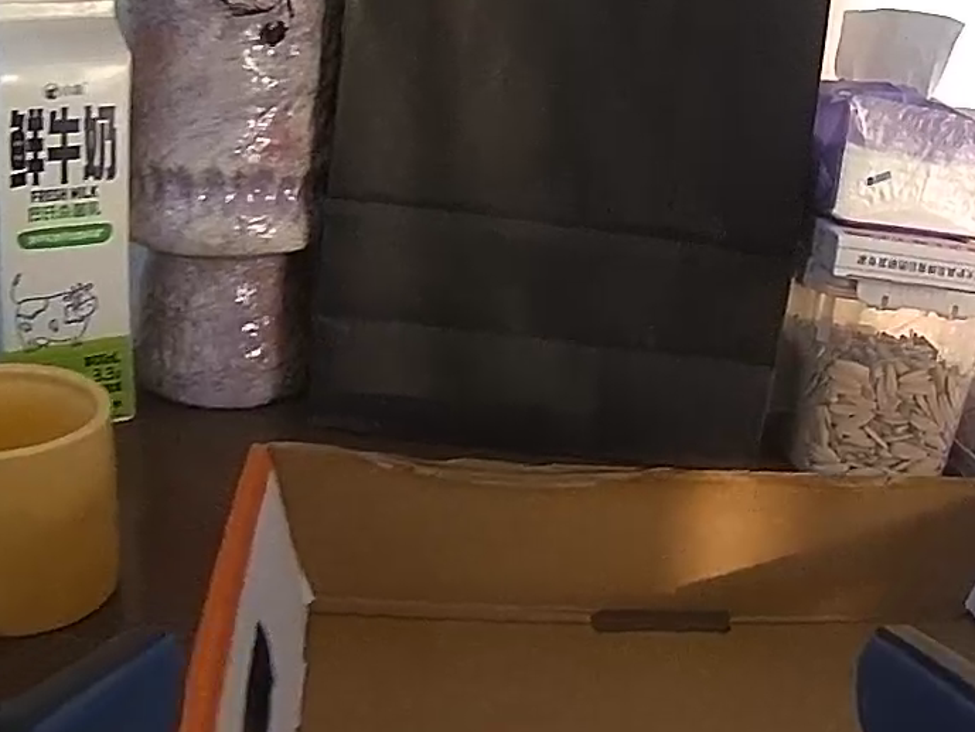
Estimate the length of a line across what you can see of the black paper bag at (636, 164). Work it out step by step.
Actual size: about 25.8 cm
Endpoints: (332, 127), (814, 186)
Size in the image = sqrt((814 - 332)^2 + (186 - 127)^2) = 486 px
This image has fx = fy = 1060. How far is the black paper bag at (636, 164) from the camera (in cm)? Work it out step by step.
Distance = focal length * actual size / size in the image = 1060 * 25.8 / 486 = 56.3 cm
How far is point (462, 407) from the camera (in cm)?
58.9
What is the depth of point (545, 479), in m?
0.397
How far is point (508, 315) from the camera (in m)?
0.575
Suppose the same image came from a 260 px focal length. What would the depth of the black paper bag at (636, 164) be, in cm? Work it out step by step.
Distance = focal length * actual size / size in the image = 260 * 25.8 / 486 = 13.8 cm
